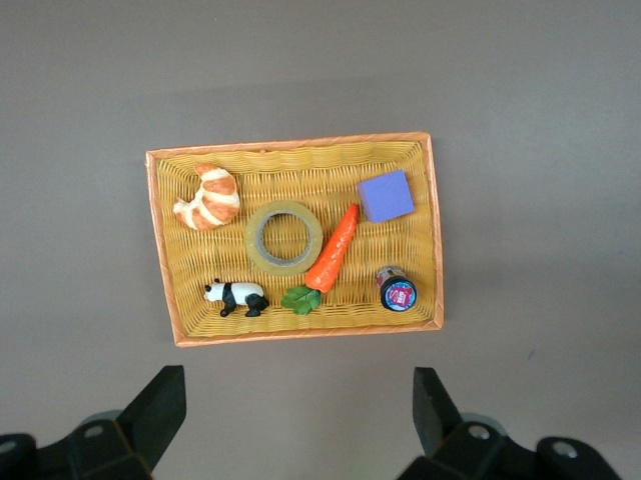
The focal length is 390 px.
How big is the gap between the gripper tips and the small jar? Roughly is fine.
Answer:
38 cm.
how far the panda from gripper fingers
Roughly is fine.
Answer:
44 cm.
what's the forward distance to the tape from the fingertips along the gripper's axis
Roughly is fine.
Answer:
41 cm.
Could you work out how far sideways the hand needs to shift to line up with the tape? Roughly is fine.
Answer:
Left by 7 cm.
